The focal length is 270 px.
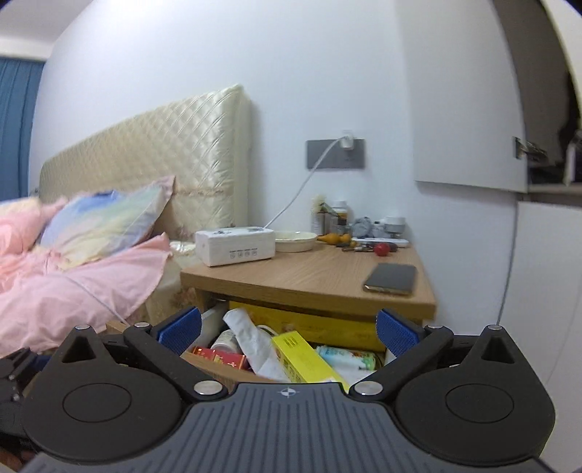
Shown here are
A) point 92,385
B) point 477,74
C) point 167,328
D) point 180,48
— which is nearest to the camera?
point 92,385

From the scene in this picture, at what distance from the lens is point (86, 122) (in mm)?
1148

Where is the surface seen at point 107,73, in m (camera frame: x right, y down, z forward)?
(-0.995, -0.938, 1.033)

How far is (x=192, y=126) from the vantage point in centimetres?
75.5

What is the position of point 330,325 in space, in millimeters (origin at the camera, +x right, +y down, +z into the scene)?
(67, 128, 413)

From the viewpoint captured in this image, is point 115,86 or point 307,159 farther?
point 115,86

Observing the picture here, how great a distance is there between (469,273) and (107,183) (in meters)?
1.33

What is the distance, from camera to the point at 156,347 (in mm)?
72

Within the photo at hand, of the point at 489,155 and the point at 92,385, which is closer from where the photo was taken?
the point at 92,385

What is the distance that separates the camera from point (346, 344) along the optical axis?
0.41 metres

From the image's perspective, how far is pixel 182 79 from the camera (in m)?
0.87

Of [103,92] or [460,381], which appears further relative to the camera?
[103,92]

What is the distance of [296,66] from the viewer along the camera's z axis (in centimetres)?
72.3

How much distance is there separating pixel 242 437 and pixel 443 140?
0.77 m

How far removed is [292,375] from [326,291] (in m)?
0.12

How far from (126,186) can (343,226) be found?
782 millimetres

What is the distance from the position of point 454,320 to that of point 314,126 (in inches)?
28.34

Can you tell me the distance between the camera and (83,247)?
54.9 centimetres

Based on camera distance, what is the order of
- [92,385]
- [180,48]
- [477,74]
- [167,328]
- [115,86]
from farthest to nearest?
[115,86] → [180,48] → [477,74] → [167,328] → [92,385]

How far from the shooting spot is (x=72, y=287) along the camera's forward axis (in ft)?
1.20

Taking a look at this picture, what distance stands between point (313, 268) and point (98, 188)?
1024mm

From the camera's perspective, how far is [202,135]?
29.47 inches

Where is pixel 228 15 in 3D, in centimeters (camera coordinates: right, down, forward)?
(-22.7, -87.0, 75.2)
